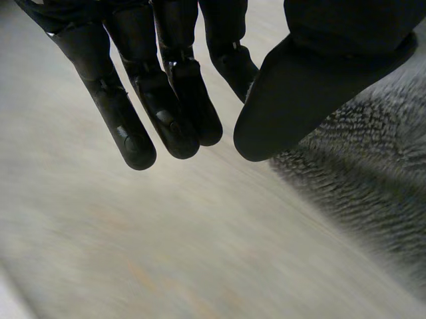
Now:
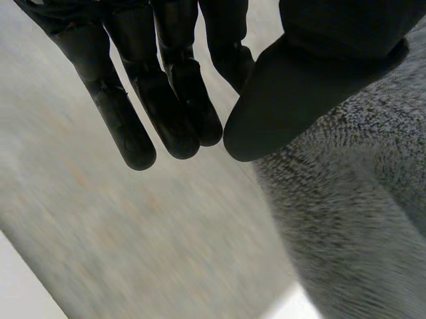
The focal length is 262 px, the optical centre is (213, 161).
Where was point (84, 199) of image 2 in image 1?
[156, 307]
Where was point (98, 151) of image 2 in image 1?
[163, 244]
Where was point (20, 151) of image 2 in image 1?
[84, 260]
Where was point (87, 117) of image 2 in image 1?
[146, 208]
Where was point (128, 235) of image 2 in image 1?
out of view
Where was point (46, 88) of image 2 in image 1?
[103, 187]
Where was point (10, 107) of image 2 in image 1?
[72, 214]
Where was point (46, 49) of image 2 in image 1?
[100, 148]
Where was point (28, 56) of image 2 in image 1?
[85, 159]
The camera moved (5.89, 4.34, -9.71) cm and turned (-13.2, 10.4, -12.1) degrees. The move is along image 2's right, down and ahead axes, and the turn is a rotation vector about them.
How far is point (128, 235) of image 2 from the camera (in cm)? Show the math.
In image 1: out of view, so can't triangulate
Estimated depth: about 67.5 cm
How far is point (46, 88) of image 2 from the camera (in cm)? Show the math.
In image 1: (103, 187)
Lens distortion: small
Without the rotation = (103, 187) rotated by (13.2, -10.4, 12.1) degrees = (43, 94)
Disparity in y = 94 - 88 = 6 px, too small to triangulate
Estimated depth: about 73.1 cm
